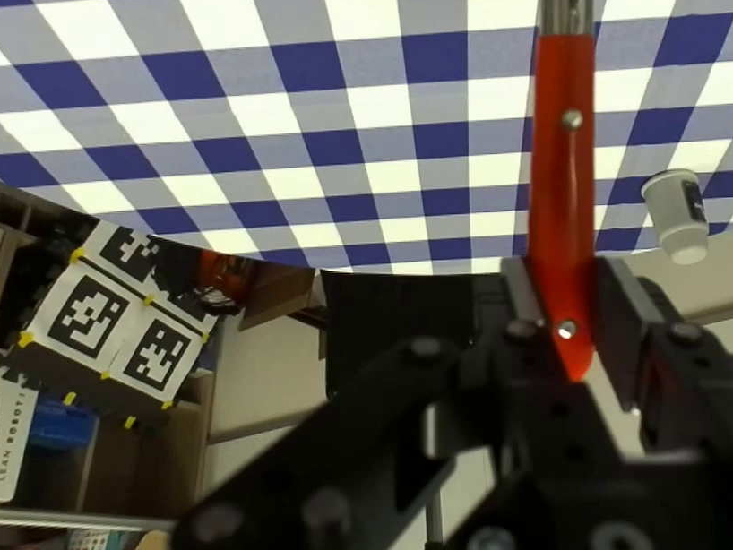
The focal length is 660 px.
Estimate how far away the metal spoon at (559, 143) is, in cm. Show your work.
Actual size ≈ 1.4 cm
Opposite edges: (532, 143), (593, 143)
Apparent size = 593 − 532 = 61 px
Depth = focal length × actual size ÷ apparent size = 660 × 1.4 ÷ 61 = 15.1 cm
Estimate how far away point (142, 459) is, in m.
2.409
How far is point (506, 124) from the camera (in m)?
0.476
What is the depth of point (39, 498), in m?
1.928
